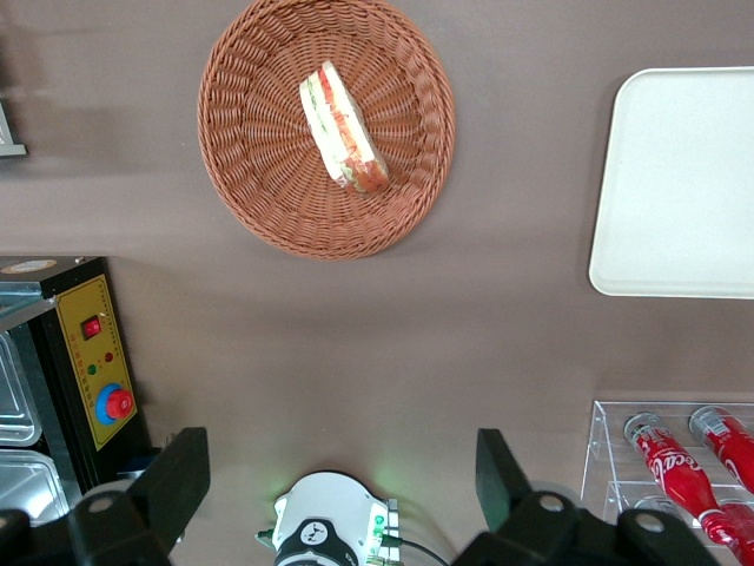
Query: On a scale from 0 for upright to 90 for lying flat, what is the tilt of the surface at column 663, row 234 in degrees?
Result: roughly 90°
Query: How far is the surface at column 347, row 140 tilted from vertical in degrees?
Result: roughly 51°
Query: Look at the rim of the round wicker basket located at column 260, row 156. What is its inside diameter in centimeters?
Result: roughly 27.3cm
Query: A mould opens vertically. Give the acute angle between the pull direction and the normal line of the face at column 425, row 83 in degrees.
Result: roughly 63°
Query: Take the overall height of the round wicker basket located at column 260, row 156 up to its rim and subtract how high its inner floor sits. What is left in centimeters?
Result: roughly 4.4cm
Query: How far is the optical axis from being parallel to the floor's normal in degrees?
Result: roughly 20°
